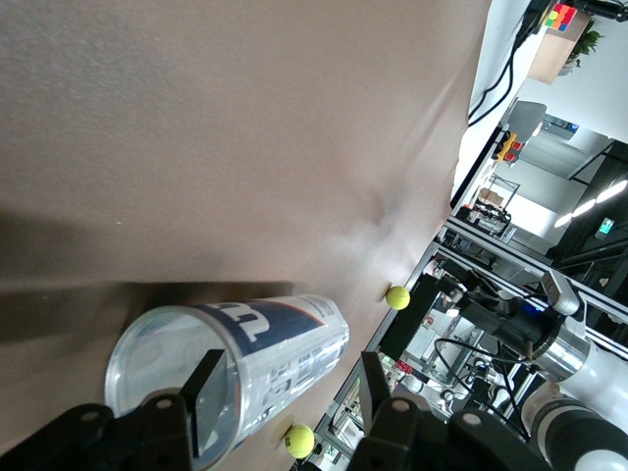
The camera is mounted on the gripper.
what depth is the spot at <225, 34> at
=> Approximately 5.6 in.
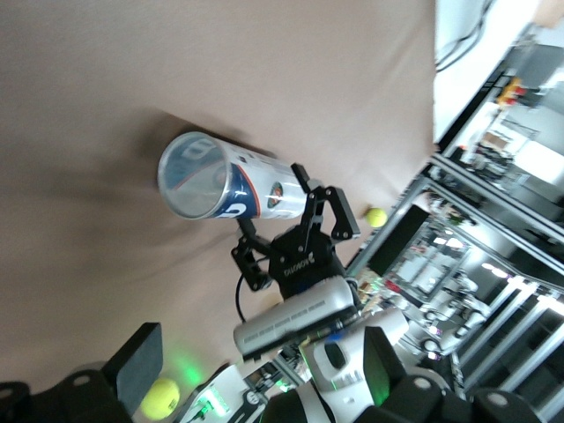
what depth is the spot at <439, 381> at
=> Approximately 9.5 in.
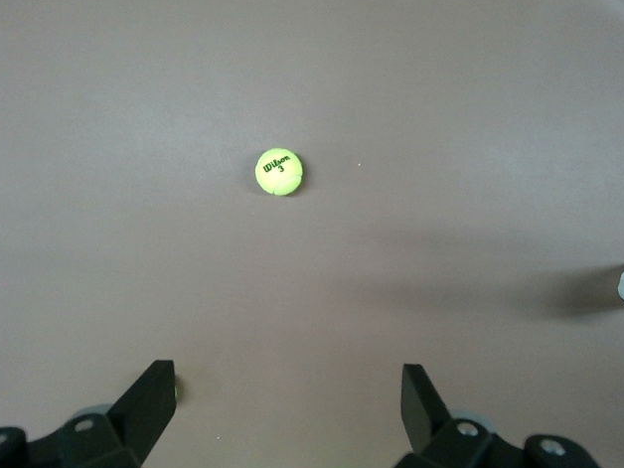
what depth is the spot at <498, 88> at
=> Approximately 22.9 in.
